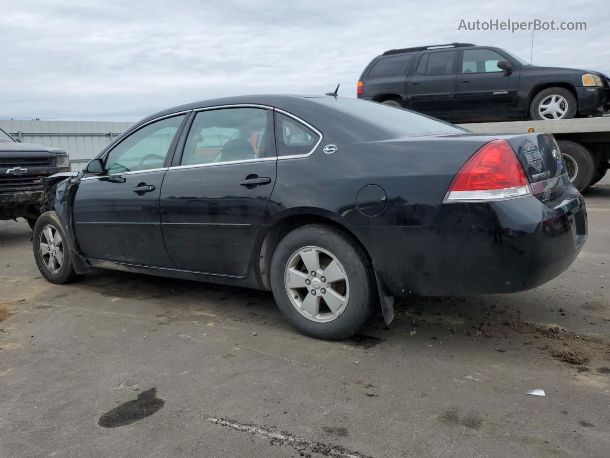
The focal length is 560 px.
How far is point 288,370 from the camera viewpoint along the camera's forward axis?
10.4 ft

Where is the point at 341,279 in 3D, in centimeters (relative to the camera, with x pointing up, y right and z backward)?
(-31, 22, -339)

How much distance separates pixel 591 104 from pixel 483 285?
7995mm

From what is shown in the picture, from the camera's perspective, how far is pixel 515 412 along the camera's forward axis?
260cm

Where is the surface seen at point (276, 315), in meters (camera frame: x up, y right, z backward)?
(-0.64, -0.21, -4.14)

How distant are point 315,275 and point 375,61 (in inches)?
345

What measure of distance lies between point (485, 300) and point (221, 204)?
2.12 meters

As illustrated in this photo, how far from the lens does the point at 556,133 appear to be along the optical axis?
359 inches

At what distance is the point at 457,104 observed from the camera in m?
10.4

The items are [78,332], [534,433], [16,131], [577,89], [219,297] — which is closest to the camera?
[534,433]

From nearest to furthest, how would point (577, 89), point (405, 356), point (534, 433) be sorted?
point (534, 433)
point (405, 356)
point (577, 89)

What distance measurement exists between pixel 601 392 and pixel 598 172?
8.02 meters

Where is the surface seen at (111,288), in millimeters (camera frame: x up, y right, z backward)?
(-553, -1794, -5172)

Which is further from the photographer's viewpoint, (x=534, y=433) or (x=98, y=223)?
(x=98, y=223)

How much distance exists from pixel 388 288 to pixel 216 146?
1.64m

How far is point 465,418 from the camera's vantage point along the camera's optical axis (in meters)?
2.56

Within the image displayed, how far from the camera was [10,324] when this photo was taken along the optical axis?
4.20 meters

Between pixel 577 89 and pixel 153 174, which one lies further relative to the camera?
pixel 577 89

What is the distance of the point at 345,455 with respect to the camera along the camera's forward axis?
7.57 ft

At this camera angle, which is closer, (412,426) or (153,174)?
(412,426)

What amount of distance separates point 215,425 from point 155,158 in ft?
8.00

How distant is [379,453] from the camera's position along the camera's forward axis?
231cm

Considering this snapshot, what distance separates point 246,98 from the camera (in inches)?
157
